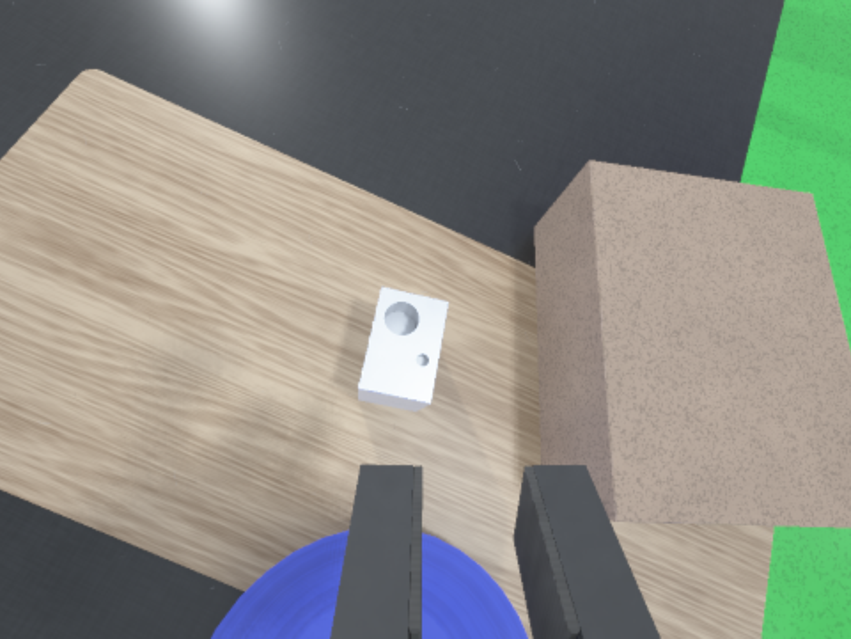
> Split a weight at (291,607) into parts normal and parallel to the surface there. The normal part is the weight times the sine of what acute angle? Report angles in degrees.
around 65 deg
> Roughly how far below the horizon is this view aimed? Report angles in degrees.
around 72 deg
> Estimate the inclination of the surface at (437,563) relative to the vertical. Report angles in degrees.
around 63 deg
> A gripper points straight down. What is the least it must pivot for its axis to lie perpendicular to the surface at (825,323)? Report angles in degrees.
around 0 deg
